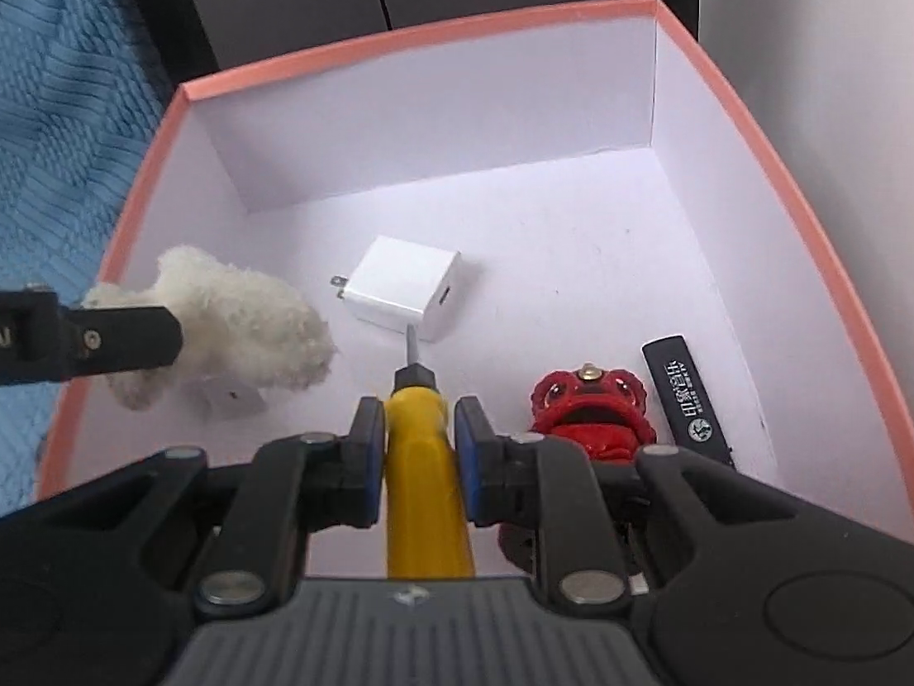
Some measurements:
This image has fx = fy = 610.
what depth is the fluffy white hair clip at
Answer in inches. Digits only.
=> 7.2
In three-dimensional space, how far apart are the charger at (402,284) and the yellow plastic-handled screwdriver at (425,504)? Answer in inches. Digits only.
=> 8.9
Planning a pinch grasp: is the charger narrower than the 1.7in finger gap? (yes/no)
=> No.
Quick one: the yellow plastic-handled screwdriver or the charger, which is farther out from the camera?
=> charger
